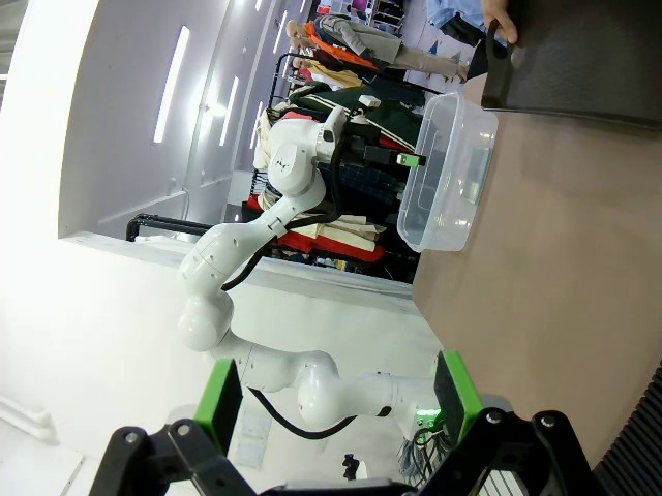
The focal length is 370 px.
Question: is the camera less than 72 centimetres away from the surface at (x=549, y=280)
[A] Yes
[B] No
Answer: [A] Yes

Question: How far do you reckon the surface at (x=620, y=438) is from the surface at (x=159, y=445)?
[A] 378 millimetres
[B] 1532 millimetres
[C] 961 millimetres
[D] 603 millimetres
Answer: [A] 378 millimetres

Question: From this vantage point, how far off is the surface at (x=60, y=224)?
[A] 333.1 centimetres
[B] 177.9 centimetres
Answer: [B] 177.9 centimetres

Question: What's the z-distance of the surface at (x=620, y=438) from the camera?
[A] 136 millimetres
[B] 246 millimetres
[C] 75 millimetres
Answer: [B] 246 millimetres

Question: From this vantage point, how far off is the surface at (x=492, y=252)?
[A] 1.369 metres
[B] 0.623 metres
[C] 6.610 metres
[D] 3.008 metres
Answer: [B] 0.623 metres

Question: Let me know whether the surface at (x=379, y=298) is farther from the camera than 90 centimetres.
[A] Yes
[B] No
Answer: [A] Yes

